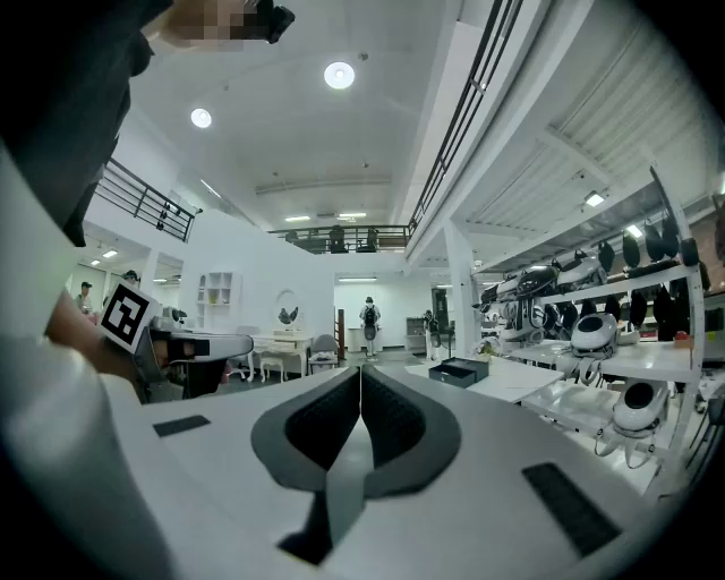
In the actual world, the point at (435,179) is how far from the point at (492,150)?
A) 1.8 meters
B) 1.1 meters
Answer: A)
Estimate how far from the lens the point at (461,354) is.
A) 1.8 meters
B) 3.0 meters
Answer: A)
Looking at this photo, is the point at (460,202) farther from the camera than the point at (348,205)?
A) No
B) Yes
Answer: A)
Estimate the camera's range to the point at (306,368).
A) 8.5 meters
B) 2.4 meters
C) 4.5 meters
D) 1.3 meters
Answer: B)
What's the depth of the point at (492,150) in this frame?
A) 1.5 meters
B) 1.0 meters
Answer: B)
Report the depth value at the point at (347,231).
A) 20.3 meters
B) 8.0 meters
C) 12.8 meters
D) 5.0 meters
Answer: D)
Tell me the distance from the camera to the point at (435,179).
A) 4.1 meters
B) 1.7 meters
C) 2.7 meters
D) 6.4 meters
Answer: C)
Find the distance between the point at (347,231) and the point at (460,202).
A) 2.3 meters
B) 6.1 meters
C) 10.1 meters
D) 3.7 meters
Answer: D)
